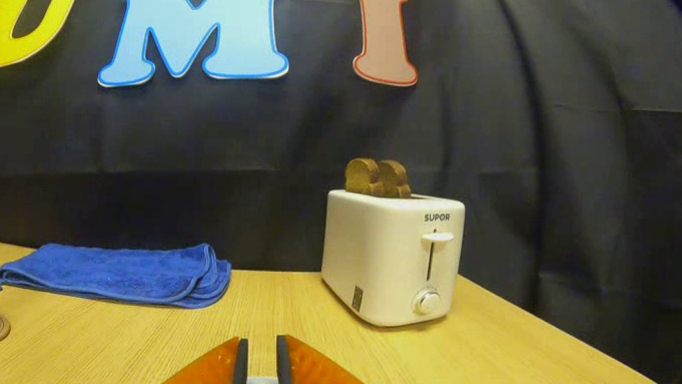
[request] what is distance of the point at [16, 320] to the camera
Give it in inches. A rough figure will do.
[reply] About 7 inches from the camera.
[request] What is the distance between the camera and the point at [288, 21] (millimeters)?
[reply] 533 millimeters.
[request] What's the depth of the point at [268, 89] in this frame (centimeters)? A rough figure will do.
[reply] Roughly 52 centimeters from the viewpoint.
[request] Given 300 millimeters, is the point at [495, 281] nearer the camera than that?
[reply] No
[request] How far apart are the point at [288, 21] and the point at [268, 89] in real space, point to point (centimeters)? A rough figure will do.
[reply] They're about 17 centimeters apart.
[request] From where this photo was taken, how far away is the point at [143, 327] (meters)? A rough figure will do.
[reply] Its depth is about 0.27 meters.
